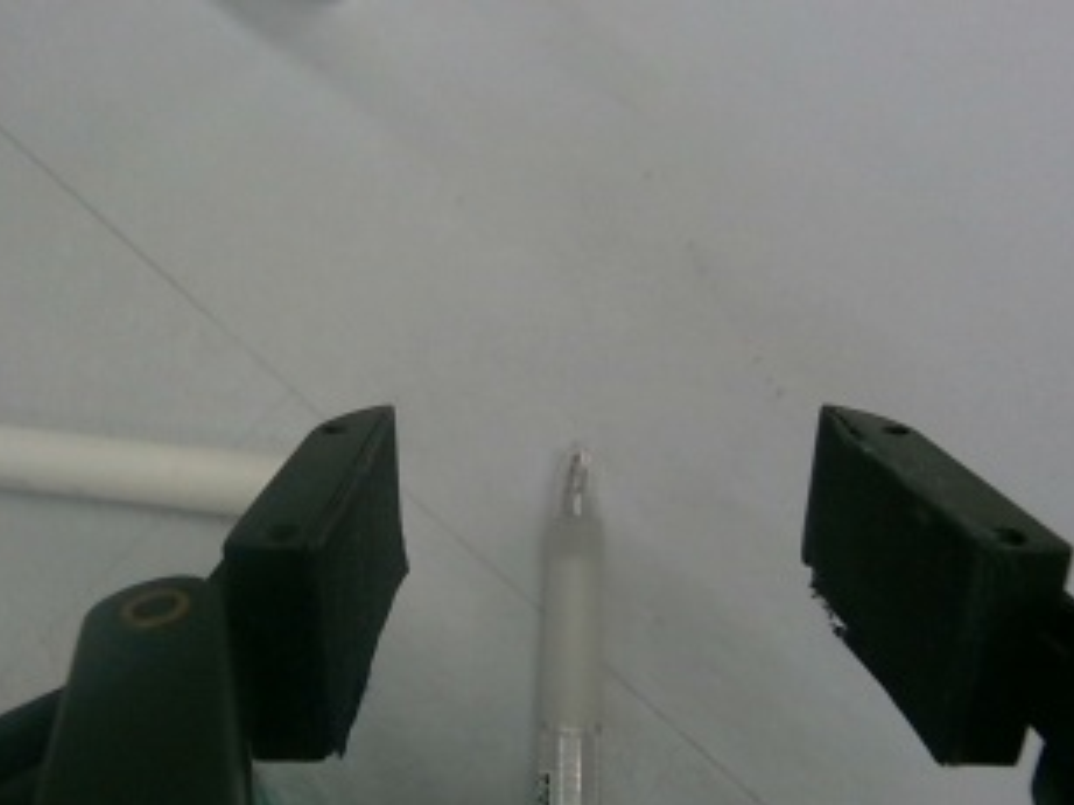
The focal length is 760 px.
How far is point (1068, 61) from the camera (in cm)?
20.0
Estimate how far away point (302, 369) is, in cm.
16.9
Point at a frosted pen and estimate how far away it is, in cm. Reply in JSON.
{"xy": [571, 547], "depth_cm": 15.4}
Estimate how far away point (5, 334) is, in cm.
17.0
